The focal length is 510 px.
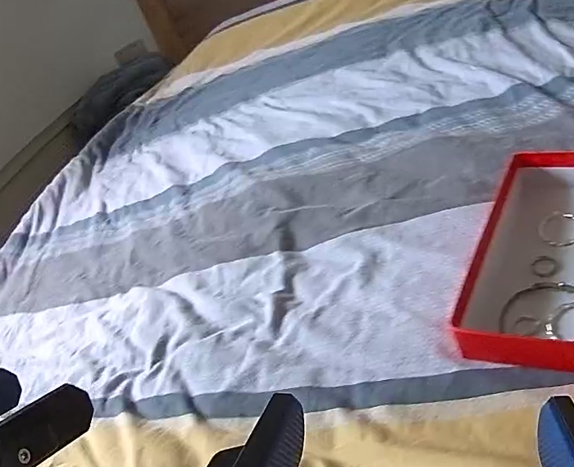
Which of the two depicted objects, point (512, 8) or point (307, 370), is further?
point (512, 8)

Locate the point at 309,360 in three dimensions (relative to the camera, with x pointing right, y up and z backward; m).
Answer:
(0.016, -0.102, -0.402)

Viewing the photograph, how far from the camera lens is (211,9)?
6.220 feet

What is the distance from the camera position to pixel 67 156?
208.1 centimetres

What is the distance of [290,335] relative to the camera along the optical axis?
17.17 inches

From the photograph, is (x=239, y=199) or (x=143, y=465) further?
(x=239, y=199)

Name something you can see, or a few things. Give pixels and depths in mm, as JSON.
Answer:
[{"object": "striped bedspread", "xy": [326, 225], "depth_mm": 540}]

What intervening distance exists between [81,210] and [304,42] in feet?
2.415

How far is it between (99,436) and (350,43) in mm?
998

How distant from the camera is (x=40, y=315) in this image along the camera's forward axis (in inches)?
28.59

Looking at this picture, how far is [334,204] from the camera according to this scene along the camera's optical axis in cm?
56.5

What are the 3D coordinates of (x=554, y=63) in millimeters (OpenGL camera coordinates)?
(375, 260, -637)

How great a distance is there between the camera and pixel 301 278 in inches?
19.35

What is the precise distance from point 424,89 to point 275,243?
0.360 m

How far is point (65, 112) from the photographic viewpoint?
6.875 feet

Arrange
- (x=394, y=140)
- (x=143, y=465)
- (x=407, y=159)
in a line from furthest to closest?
(x=394, y=140)
(x=407, y=159)
(x=143, y=465)

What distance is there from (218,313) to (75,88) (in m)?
2.039

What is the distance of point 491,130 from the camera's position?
55.1 cm
